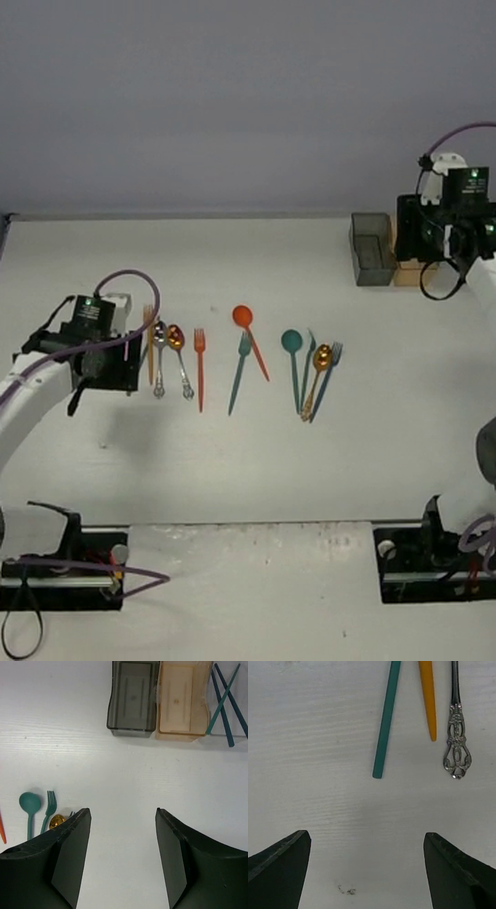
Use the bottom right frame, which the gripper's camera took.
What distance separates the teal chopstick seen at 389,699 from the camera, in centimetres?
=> 19
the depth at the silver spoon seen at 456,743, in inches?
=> 8
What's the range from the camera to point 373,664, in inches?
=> 7
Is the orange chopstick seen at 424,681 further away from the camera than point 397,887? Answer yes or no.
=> No.
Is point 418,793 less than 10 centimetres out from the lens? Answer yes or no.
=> No.
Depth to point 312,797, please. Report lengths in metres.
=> 0.21
